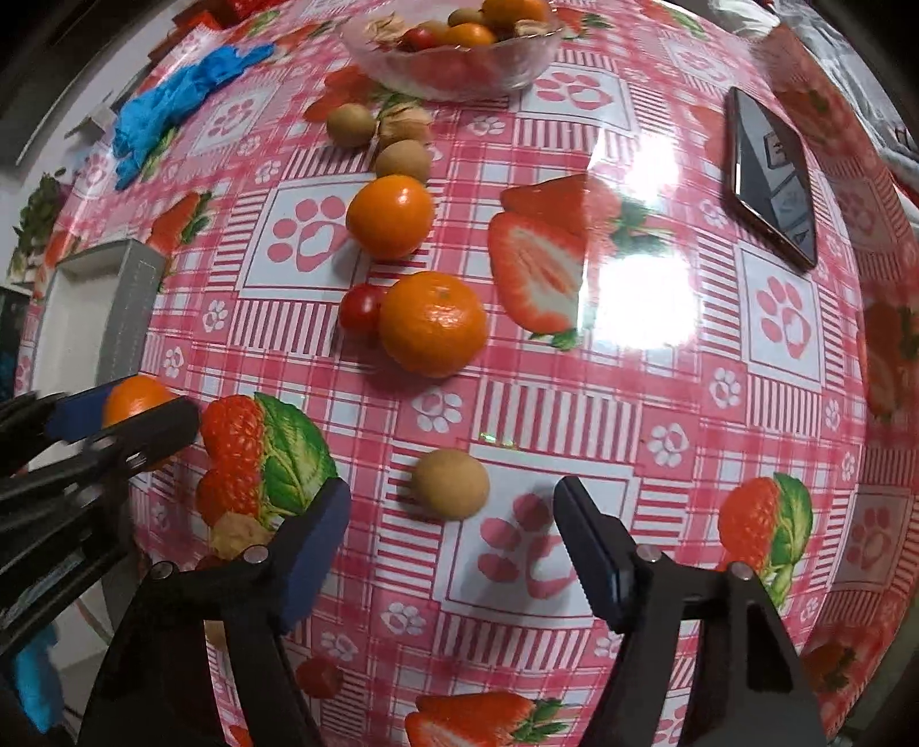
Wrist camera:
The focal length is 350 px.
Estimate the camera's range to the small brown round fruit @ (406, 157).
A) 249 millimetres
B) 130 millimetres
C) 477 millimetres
B) 130 millimetres

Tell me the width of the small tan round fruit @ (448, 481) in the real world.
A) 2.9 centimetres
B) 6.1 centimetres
A) 2.9 centimetres

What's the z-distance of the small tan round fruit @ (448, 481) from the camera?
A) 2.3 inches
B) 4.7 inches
B) 4.7 inches

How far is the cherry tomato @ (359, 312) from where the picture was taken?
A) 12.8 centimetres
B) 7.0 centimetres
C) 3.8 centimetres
A) 12.8 centimetres

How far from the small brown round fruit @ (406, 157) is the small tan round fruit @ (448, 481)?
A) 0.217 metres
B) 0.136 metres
B) 0.136 metres

